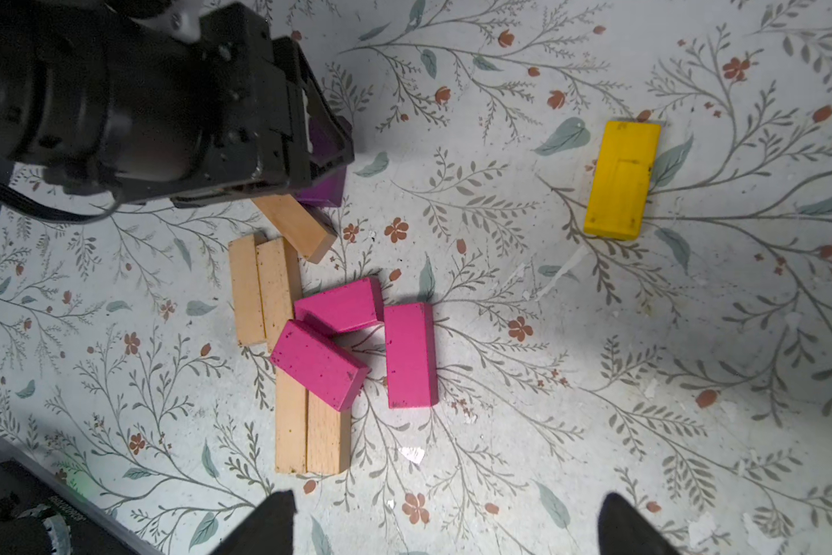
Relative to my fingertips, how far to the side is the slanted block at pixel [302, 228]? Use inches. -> Left 4.2 inches
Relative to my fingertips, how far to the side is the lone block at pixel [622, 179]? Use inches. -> Right 3.8 inches
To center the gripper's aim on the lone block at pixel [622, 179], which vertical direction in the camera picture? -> Up
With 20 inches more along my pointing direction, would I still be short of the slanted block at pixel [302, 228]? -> No
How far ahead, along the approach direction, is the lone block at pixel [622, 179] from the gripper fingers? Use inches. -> About 6.2 inches
